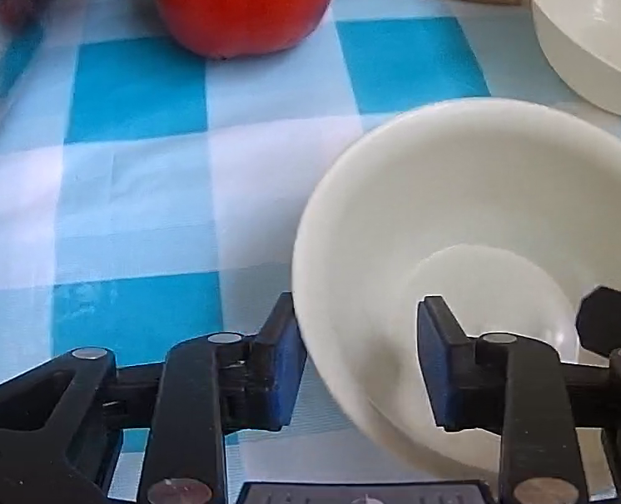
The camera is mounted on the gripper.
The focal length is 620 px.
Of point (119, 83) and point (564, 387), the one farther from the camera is point (119, 83).
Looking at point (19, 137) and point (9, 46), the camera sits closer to point (9, 46).
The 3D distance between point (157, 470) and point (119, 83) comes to 0.20 m.
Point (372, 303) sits 0.17 m from the camera.
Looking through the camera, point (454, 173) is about 0.17 m away.
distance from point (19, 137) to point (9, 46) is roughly 0.05 m
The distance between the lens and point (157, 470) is 0.07 m.
